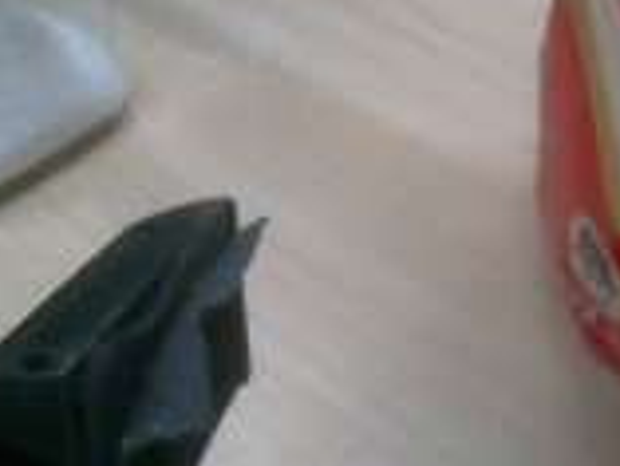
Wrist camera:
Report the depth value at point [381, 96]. About 10.3in
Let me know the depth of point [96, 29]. About 9.5in
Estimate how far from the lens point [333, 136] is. About 9.9in
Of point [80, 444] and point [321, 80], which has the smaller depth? Point [80, 444]
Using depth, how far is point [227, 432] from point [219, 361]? About 4.0in
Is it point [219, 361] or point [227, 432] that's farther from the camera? Point [227, 432]
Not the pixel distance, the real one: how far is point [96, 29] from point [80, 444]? About 7.4in
